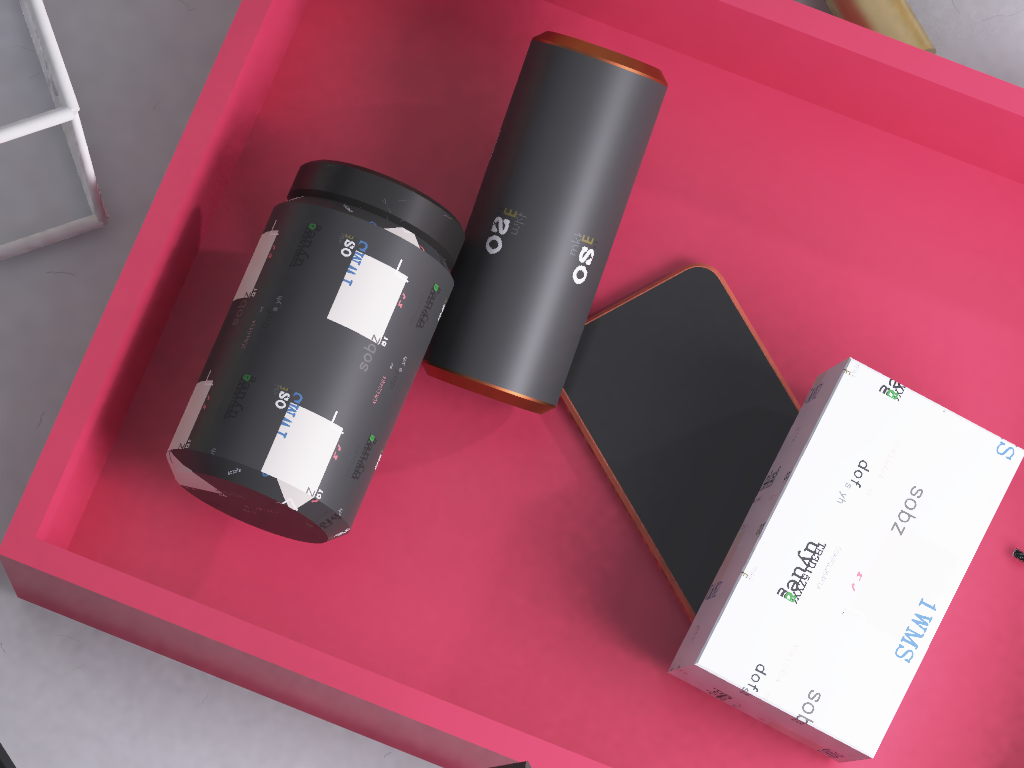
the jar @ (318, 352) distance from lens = 1.6 m
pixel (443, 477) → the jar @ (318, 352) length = 0.1 m
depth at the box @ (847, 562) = 1.6 m
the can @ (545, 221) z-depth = 1.6 m
